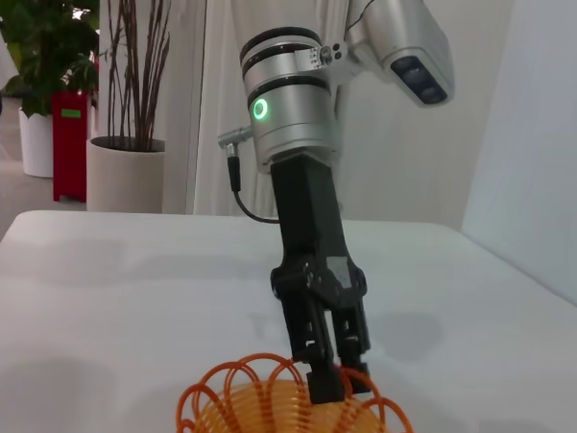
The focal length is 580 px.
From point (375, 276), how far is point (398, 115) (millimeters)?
about 728 mm

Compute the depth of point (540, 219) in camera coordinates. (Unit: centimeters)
about 68.6 cm

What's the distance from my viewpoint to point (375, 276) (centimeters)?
about 63.8 cm

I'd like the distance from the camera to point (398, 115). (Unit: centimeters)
about 128.8 cm

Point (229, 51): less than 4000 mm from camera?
yes

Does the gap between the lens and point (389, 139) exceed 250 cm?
no

